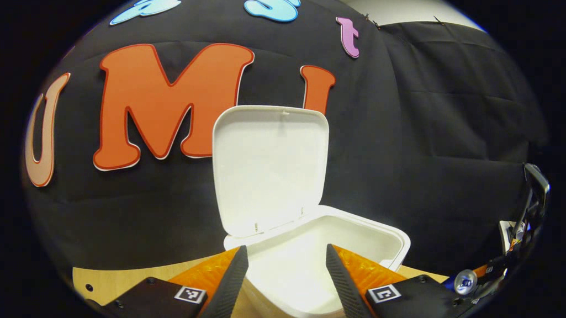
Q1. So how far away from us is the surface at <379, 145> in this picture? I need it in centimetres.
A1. 71.6cm

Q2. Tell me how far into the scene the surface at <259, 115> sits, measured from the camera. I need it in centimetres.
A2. 26.4cm

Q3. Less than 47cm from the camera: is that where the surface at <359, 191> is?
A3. no

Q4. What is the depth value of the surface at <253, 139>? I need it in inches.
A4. 10.6in

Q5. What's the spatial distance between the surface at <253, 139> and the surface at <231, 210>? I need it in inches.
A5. 5.2in

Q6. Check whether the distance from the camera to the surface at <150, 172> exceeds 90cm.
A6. no

